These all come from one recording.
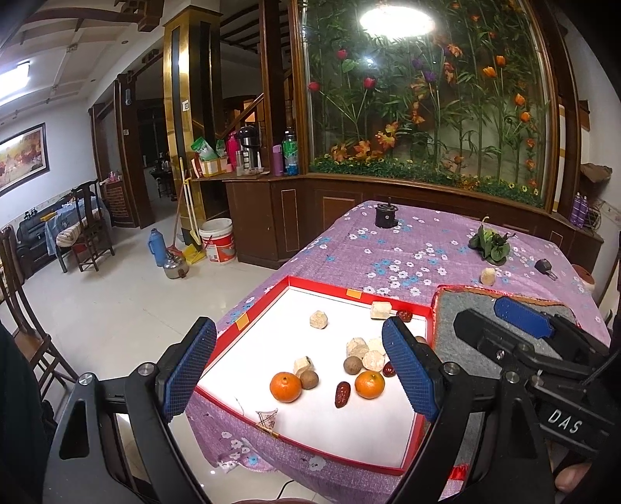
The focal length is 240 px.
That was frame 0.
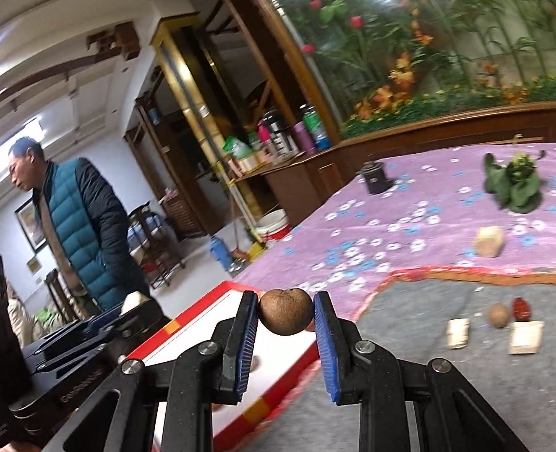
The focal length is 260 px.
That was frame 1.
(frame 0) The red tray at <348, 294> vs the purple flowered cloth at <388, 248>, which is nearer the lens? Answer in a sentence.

The red tray is the nearer one.

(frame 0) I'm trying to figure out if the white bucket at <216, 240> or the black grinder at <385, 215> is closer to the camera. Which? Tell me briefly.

The black grinder, I think.

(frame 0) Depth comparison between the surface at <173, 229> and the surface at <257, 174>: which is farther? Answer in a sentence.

My answer is the surface at <173, 229>.

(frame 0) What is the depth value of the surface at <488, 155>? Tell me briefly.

1.08 m.

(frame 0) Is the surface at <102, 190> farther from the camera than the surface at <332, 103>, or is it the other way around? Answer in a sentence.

It's the surface at <102, 190>.

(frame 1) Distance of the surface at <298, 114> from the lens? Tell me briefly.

1.66 m, roughly.

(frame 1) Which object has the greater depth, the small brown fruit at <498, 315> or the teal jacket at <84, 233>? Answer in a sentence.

That's the teal jacket.

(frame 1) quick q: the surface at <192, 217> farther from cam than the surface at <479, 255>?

Yep

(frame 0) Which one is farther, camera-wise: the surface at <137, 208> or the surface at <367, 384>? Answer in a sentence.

The surface at <137, 208> is the more distant one.

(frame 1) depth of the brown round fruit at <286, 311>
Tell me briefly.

0.11 m from the camera.

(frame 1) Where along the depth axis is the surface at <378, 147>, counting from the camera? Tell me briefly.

Roughly 1.37 m from the viewpoint.

